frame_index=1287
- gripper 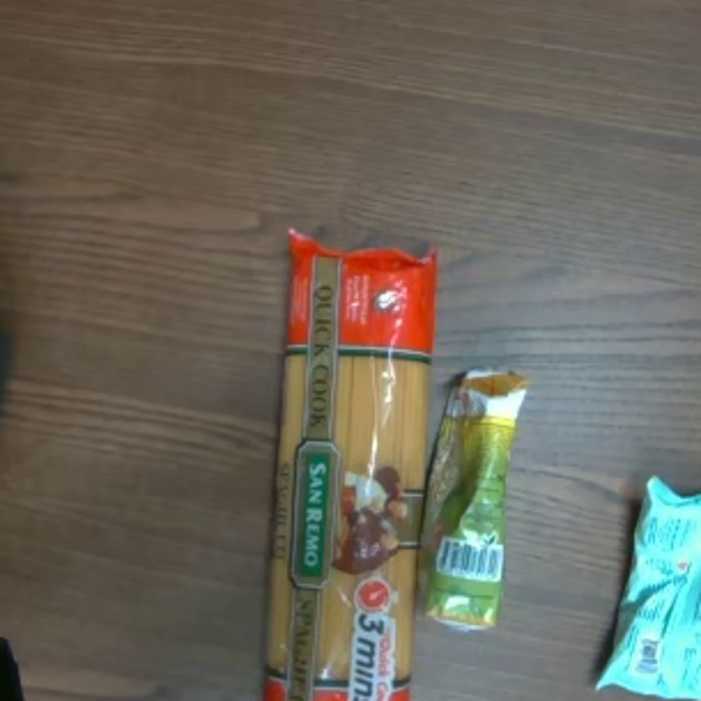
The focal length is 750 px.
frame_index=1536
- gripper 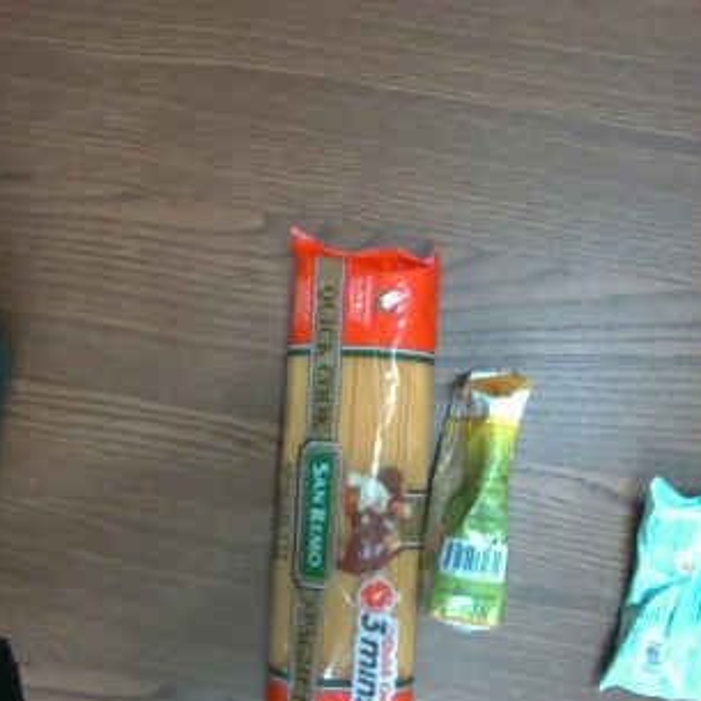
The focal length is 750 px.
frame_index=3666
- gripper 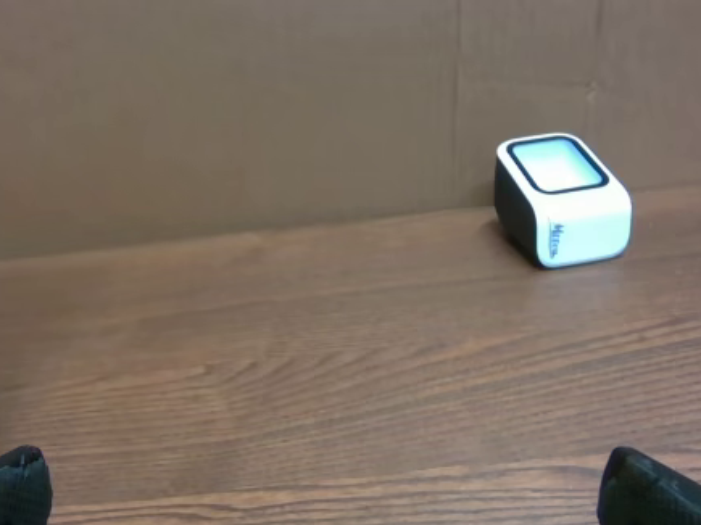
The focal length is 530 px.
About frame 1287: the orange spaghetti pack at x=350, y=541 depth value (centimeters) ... 40.2
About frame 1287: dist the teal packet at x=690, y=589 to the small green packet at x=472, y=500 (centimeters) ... 14.2
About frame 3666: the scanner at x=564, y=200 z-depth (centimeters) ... 45.8
